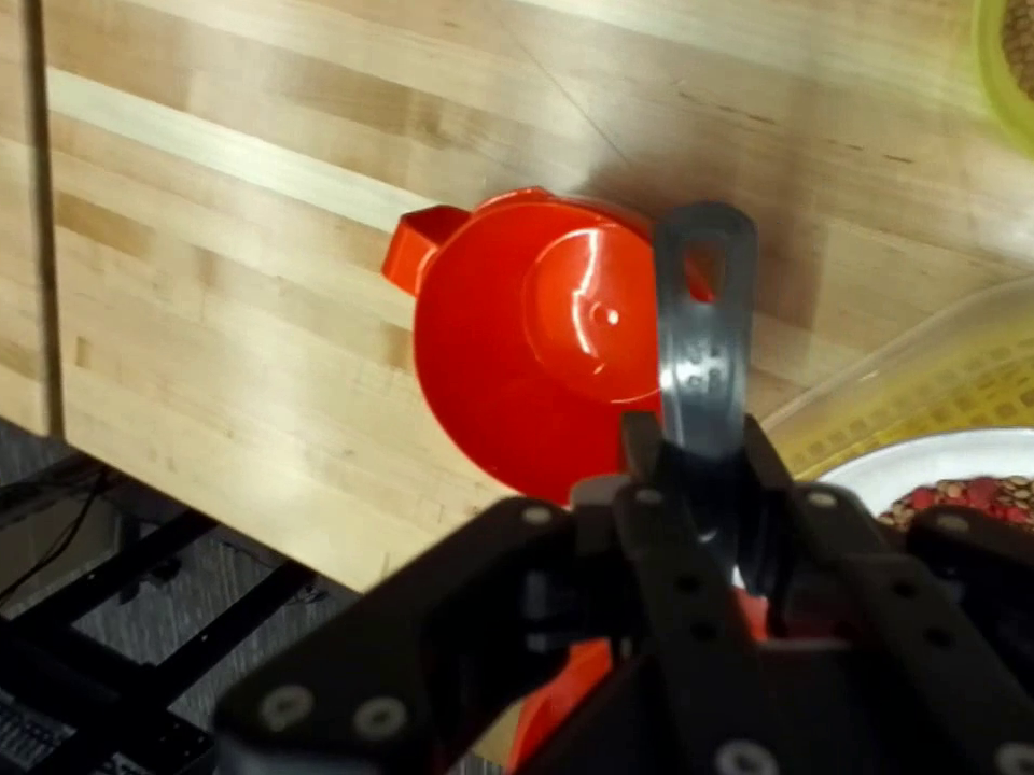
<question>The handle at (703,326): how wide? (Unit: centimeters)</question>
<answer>Approximately 1.7 cm.</answer>
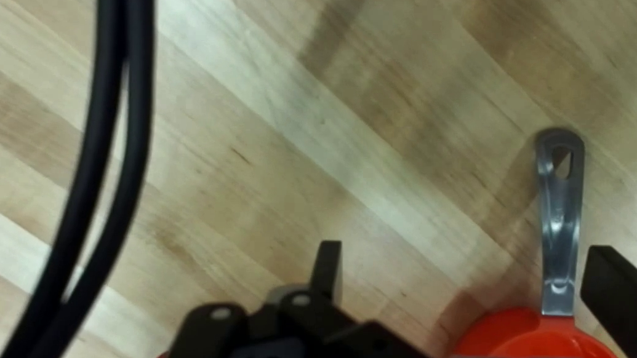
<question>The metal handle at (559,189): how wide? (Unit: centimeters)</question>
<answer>Approximately 1.6 cm.</answer>
